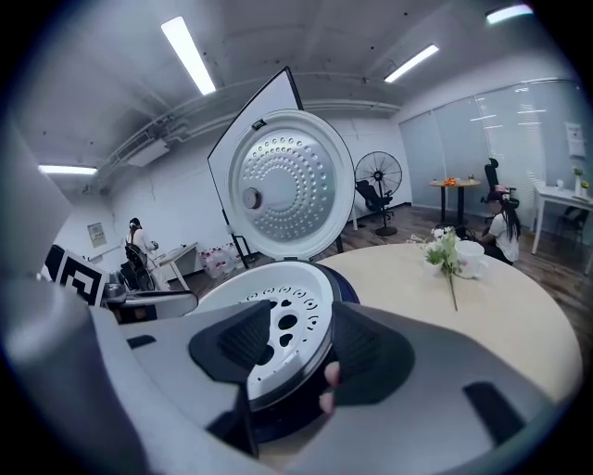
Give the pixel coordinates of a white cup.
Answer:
(472, 261)

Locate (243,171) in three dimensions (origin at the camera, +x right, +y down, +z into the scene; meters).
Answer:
(-0.121, -0.130, 0.260)

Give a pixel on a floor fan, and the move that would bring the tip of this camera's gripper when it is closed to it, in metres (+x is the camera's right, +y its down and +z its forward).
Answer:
[379,177], offset (1.303, -1.006, 1.978)

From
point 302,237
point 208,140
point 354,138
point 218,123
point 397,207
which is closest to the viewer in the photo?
point 302,237

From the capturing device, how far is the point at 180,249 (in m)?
2.413

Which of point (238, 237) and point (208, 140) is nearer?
point (238, 237)

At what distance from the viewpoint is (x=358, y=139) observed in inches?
113.26

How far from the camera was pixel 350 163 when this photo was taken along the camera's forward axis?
169 mm

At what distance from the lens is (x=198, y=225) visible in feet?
8.683

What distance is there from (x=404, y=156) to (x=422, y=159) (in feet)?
1.975

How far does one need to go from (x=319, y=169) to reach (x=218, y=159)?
1.277m

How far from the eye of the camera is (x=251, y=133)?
218 mm

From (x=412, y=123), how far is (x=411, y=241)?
13.494 ft

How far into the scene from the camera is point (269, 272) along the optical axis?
23.7 centimetres

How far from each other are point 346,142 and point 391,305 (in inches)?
140.12

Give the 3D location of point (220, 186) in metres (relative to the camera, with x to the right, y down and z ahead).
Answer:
(-0.772, -0.458, 1.178)

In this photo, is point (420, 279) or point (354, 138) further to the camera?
point (354, 138)

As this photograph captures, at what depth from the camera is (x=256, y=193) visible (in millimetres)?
257

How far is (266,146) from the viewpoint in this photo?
0.733 feet
